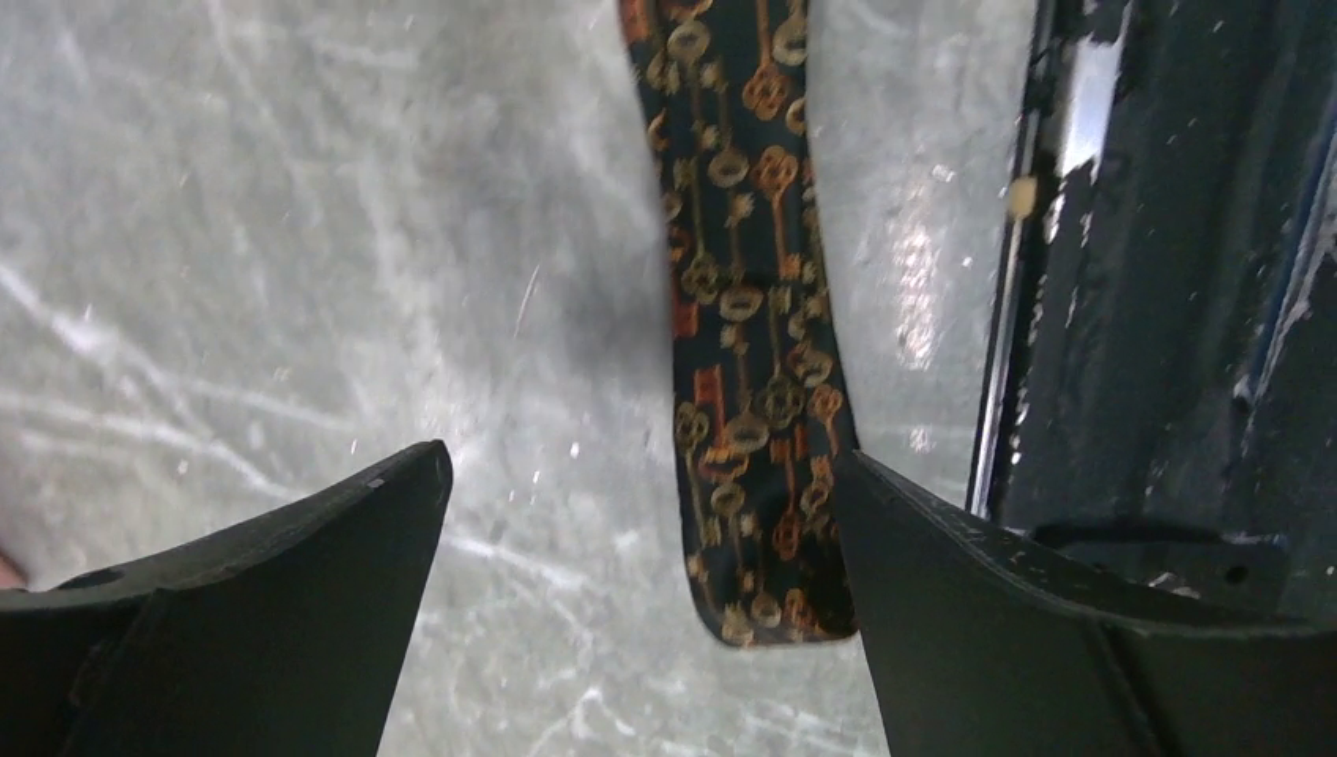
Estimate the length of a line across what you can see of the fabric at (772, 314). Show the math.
Real size ≈ 4.2 cm
Endpoints: (673, 326), (830, 308)
Apparent size = √((830 − 673)² + (326 − 308)²) = 158 px
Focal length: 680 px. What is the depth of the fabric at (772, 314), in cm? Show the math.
Distance = focal length × real size ÷ apparent size = 680 × 4.2 ÷ 158 = 18.1 cm
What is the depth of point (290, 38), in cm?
16.9
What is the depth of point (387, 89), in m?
0.172
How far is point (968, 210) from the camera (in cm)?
17.6
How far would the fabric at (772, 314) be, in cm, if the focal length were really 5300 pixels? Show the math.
Distance = focal length × real size ÷ apparent size = 5300 × 4.2 ÷ 158 = 140.9 cm
